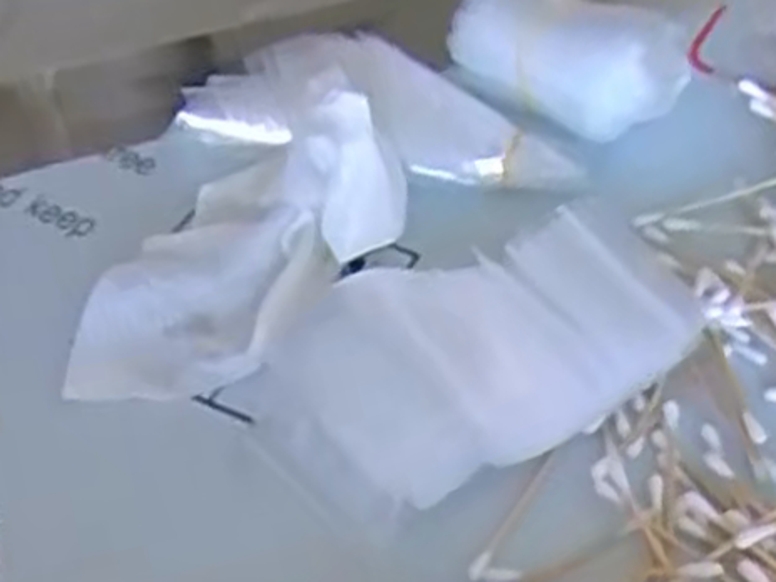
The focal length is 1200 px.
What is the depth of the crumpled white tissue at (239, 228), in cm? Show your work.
Opposite edges: (65, 398), (376, 128)
True span ≈ 14.3 cm
Span in pixels = sqrt((376 - 65)^2 + (398 - 128)^2) = 412 px
Distance = focal length * true span / span in pixels = 1200 * 14.3 / 412 = 41.7 cm
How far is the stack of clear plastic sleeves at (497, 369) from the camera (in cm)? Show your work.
Opposite edges: (271, 450), (654, 254)
True span ≈ 13.9 cm
Span in pixels = sqrt((654 - 271)^2 + (450 - 254)^2) = 430 px
Distance = focal length * true span / span in pixels = 1200 * 13.9 / 430 = 38.8 cm
